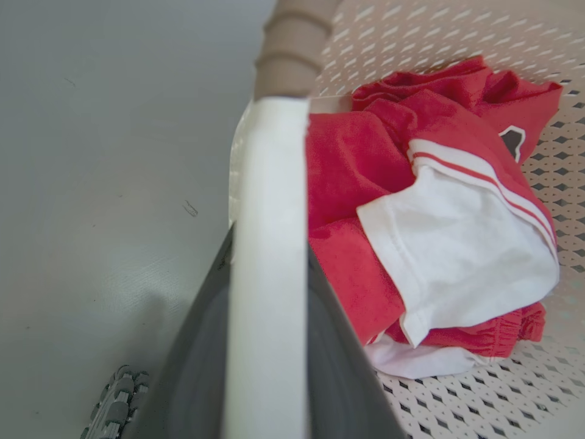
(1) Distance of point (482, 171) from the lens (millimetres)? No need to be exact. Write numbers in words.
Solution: One hundred fifty-three millimetres.
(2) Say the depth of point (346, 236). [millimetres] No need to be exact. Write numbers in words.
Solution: One hundred forty millimetres.
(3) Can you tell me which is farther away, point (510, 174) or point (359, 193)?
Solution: Point (510, 174).
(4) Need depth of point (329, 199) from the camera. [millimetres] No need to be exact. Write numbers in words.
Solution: One hundred fifty millimetres.
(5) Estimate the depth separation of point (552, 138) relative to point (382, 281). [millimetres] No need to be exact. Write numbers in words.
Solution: Seventy-four millimetres.
